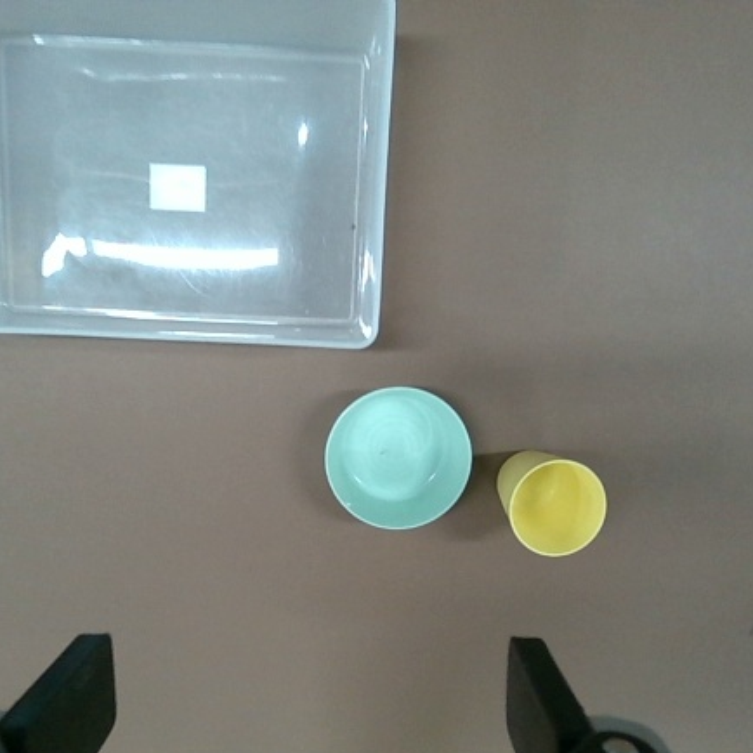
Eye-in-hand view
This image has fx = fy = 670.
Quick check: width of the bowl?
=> 12.5 centimetres
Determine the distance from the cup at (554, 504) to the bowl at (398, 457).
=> 13.9 centimetres
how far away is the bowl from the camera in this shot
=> 59.3 centimetres
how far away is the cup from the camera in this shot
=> 57.0 centimetres
